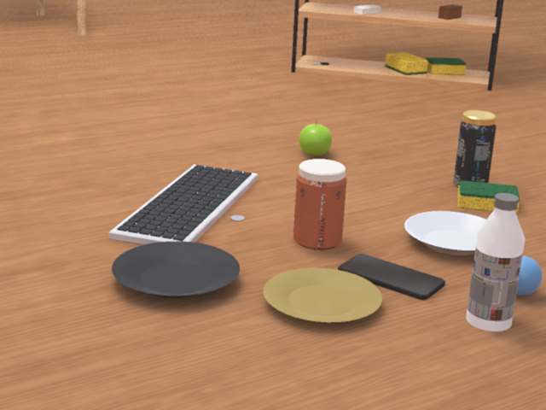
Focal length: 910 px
- Looking at this photo, what's the depth of the phone at (393, 276)?
(A) 63 centimeters
(B) 287 centimeters
(C) 29 centimeters
(D) 134 centimeters
- (D) 134 centimeters
- Looking at this photo, what's the depth of the plate at (322, 295)?
(A) 128 centimeters
(B) 196 centimeters
- (A) 128 centimeters
- Looking at this photo, what's the depth of the sponge at (482, 195)?
(A) 162 centimeters
(B) 412 centimeters
(C) 258 centimeters
(D) 102 centimeters
- (A) 162 centimeters
- Looking at this photo, what's the depth of the jar at (320, 204)?
(A) 140 centimeters
(B) 94 centimeters
(C) 64 centimeters
- (A) 140 centimeters
- Looking at this photo, what's the depth of pixel (200, 271)?
(A) 86 centimeters
(B) 36 centimeters
(C) 55 centimeters
(D) 134 centimeters
- (D) 134 centimeters
